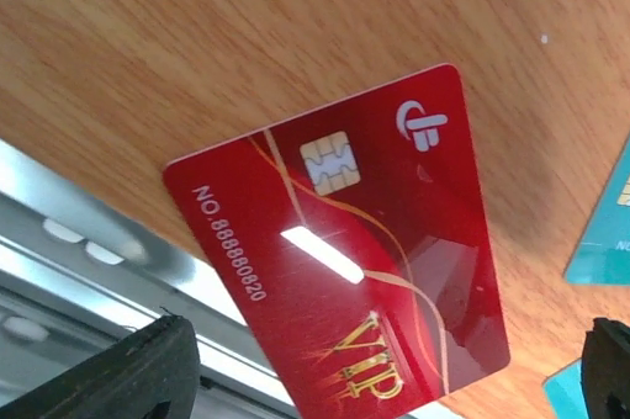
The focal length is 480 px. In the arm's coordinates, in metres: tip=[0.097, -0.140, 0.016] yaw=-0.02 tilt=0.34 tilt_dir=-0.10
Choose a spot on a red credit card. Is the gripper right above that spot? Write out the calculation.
Red credit card: at (335, 217)
Going straight down, the gripper lands at: (372, 308)
Error right in the image ≈ -0.006 m
Error up in the image ≈ 0.024 m
Image right, in the arm's axes = (cos(yaw), sin(yaw)) = (cos(-0.02), sin(-0.02)) = (1.000, -0.020)
Image up, in the arm's axes = (-sin(yaw), cos(yaw)) = (0.020, 1.000)
Move = error right × image right + error up × image up = -0.006 × (1.000, -0.020) + 0.024 × (0.020, 1.000) = (-0.006, 0.024) m
Target = tip + move = (0.097, -0.140) + (-0.006, 0.024) = (0.091, -0.116) m
Distance to move = √((-0.006)² + 0.024²) = 0.025 m
Lined up (within 0.02 m)? 0.025 ≥ 0.02, so no
